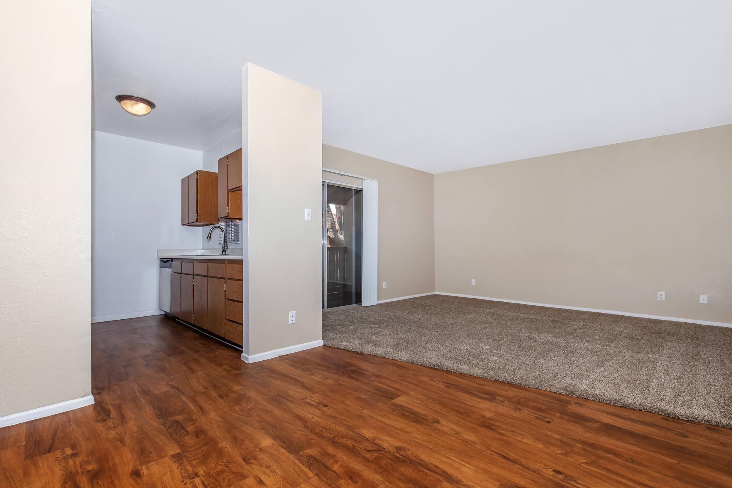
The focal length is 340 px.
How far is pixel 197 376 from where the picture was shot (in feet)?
8.20

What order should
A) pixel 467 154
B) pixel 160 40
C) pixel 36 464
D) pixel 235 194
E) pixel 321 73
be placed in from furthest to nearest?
pixel 467 154 > pixel 235 194 > pixel 321 73 > pixel 160 40 > pixel 36 464

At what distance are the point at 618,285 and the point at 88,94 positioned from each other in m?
6.18

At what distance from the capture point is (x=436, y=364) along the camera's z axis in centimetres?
271

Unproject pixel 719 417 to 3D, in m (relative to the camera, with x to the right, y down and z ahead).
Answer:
(1.93, 0.94, 1.88)

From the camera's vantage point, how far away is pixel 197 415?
1.91 metres

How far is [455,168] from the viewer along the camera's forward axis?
659 cm

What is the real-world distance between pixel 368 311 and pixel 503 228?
114 inches

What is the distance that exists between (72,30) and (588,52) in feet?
11.7

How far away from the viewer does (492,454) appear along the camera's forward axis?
1.54 metres

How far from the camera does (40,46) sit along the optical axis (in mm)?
1909

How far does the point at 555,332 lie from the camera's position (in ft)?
12.5

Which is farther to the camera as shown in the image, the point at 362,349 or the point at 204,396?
the point at 362,349

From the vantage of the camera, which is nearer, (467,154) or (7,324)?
(7,324)

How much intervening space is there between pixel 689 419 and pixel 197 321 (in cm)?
413

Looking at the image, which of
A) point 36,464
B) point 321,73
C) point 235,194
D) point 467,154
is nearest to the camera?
point 36,464

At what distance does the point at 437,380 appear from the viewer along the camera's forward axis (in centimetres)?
243

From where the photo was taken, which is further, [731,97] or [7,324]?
[731,97]

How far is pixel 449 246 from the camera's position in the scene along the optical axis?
6.85 meters

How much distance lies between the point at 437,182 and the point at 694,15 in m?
4.82

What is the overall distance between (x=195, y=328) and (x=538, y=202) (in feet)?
17.7

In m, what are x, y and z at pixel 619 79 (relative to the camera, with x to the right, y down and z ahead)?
(2.31, -1.50, 3.14)

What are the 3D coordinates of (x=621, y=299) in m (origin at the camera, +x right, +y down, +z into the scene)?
(3.63, 0.79, 4.91)
